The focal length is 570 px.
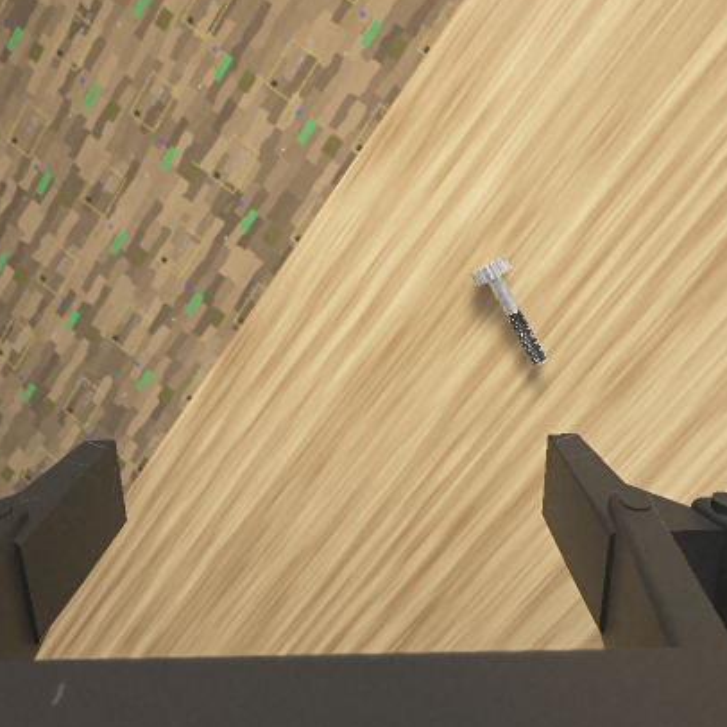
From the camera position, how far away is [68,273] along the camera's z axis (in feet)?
3.73

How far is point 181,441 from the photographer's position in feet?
0.83

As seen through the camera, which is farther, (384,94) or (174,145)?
(174,145)

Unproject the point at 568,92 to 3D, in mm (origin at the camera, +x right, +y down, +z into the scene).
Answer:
(71, -94, 189)

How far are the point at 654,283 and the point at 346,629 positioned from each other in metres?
0.19

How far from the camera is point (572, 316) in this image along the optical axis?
0.672 feet

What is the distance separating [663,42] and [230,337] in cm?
97.3

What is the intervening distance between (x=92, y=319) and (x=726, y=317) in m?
1.16

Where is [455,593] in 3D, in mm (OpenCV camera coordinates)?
(38, 93, 238)

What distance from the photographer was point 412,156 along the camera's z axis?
20.6 cm

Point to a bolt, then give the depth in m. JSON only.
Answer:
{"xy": [509, 307], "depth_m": 0.200}

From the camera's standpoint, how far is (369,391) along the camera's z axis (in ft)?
0.75

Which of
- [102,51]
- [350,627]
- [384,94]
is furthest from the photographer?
[102,51]

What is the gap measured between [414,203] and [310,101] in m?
0.85

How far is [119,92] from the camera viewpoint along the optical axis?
3.403 ft

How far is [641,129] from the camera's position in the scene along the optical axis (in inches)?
7.34

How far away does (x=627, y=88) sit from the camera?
18.5 cm
